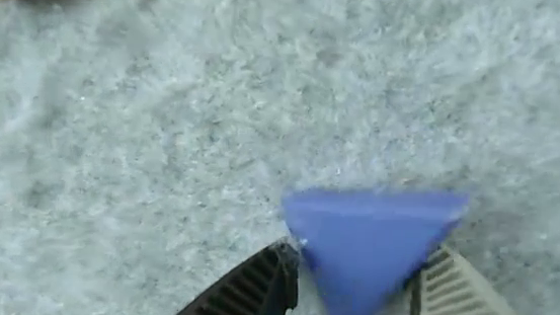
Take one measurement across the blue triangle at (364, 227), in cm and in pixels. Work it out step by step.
Real size ≈ 2.9 cm
Endpoints: (325, 189), (412, 274)
Apparent size = √((412 - 325)² + (274 - 189)²) = 122 px
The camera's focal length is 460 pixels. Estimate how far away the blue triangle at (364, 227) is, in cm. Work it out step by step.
Distance = focal length × real size / apparent size = 460 × 2.9 / 122 = 10.9 cm
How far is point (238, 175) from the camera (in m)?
0.112
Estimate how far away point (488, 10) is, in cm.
9.7
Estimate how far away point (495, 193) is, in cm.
11.6
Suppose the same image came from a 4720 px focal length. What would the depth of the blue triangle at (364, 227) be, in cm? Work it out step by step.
Distance = focal length × real size / apparent size = 4720 × 2.9 / 122 = 112.2 cm
